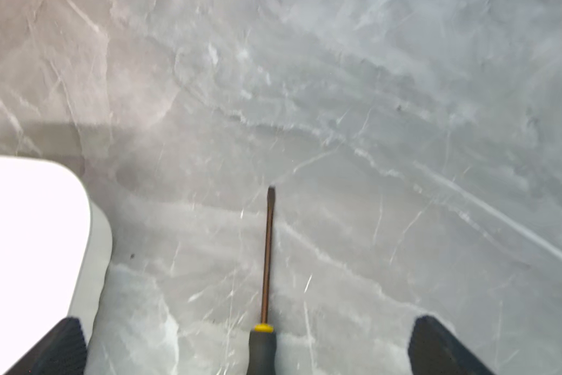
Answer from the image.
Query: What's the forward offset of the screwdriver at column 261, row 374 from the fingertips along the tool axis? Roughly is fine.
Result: 8 cm
